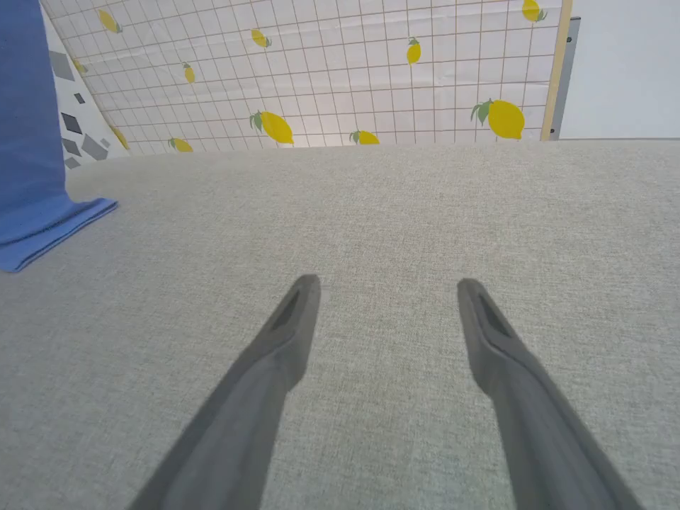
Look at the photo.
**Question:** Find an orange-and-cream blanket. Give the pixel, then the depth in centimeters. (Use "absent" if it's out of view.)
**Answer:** absent

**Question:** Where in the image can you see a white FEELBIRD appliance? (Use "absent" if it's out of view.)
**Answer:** absent

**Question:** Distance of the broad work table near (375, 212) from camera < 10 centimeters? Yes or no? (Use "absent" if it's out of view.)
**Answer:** No.

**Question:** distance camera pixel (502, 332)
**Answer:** 8.3 centimeters.

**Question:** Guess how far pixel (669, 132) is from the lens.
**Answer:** 82.4 centimeters.

